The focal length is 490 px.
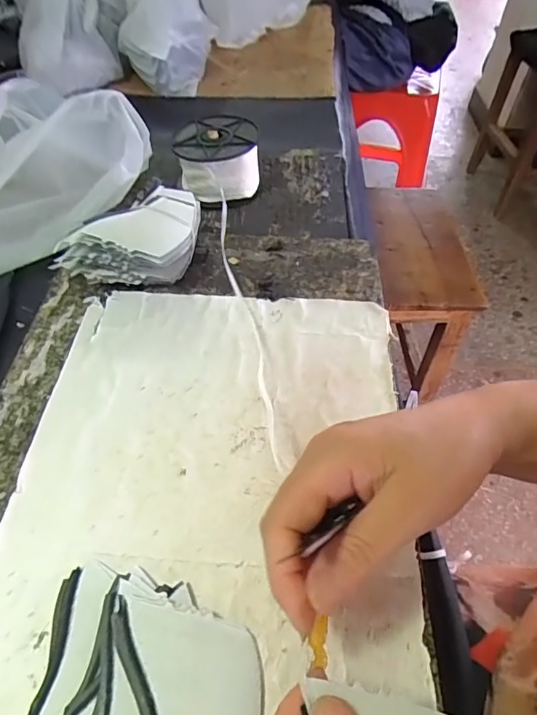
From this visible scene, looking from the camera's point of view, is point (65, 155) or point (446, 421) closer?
point (446, 421)

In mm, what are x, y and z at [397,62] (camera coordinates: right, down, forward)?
(332, -761, 1256)

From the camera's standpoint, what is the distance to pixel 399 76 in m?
1.309

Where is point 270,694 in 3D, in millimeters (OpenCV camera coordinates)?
(1, 171, 248)

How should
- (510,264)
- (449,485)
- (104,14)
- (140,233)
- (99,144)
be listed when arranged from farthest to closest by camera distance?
(510,264) → (104,14) → (99,144) → (140,233) → (449,485)

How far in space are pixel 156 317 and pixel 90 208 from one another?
0.165 metres

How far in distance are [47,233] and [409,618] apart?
469mm

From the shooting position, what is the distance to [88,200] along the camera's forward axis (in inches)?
19.41

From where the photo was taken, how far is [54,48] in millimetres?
662

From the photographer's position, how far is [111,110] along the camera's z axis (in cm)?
45.0

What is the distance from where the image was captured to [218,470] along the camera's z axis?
0.327m

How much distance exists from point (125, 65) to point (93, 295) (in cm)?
48.9

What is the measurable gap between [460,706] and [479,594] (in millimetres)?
83

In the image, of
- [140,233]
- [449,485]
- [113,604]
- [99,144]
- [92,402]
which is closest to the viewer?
[449,485]

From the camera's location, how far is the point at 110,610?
256 millimetres

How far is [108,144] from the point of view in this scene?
18.85 inches

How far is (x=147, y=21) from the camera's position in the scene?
2.232 ft

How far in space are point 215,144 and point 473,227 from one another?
1522 millimetres

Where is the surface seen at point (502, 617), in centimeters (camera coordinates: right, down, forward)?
(18.1, 20.2, 37.8)

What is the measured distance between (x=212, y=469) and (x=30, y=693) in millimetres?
149

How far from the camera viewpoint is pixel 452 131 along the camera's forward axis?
2.289m

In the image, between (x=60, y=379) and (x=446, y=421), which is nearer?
(x=446, y=421)

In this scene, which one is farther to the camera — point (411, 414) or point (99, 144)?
point (99, 144)
